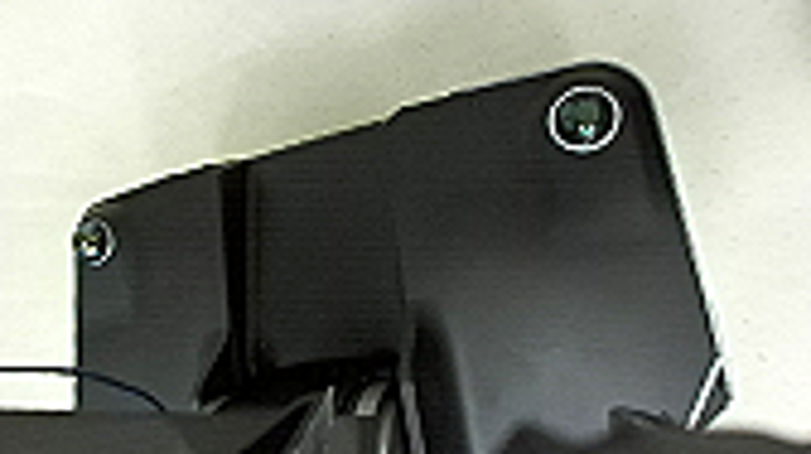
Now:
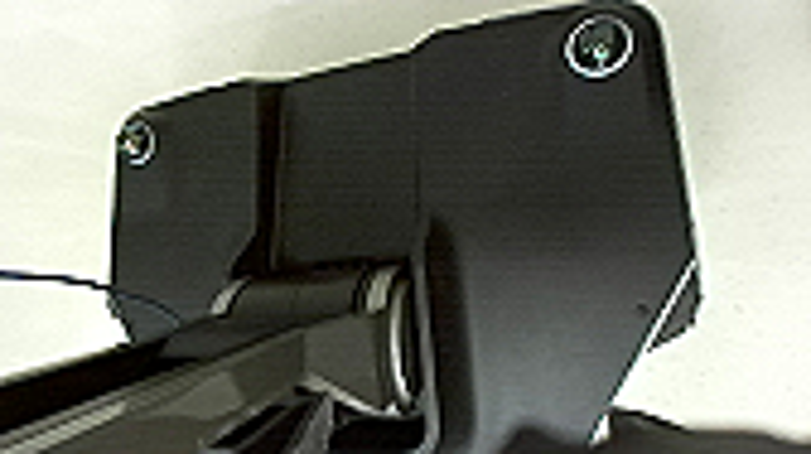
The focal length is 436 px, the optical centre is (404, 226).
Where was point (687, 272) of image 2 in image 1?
[713, 373]
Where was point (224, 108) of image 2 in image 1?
[186, 198]
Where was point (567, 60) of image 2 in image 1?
[552, 136]
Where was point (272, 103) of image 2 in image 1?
[238, 186]
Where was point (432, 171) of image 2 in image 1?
[414, 265]
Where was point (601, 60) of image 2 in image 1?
[588, 136]
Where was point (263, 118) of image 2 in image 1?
[227, 207]
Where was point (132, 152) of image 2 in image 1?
[90, 253]
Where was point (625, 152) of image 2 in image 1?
[625, 234]
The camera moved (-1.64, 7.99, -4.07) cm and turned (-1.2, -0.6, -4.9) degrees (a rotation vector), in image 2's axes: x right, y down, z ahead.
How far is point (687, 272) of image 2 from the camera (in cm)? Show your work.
In image 1: (713, 373)
Lens distortion: small
With the camera's turn undone = (713, 373) rotated by (1.2, 0.6, 4.9) degrees = (704, 390)
Shift in y = 390 - 272 = 118 px
Pixels from centre = 390 - 226 = 164 px
Depth = (focal length * move down - pixels from centre * move ahead) / shift = (436 * 7.99 - 164 * (-4.07)) / 118 = (3483.64 - (-667.48)) / 118 = 4151.12 / 118 = 35.2 cm
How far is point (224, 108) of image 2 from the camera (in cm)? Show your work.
In image 1: (186, 198)
Lens distortion: small
With the camera's turn undone = (186, 198) rotated by (1.2, 0.6, 4.9) degrees = (195, 171)
Shift in y = 171 - 108 = 63 px
Pixels from centre = 171 - 226 = -55 px
Depth = (focal length * move down - pixels from centre * move ahead) / shift = (436 * 7.99 - (-55) * (-4.07)) / 63 = (3483.64 - 223.85) / 63 = 3259.79 / 63 = 51.7 cm
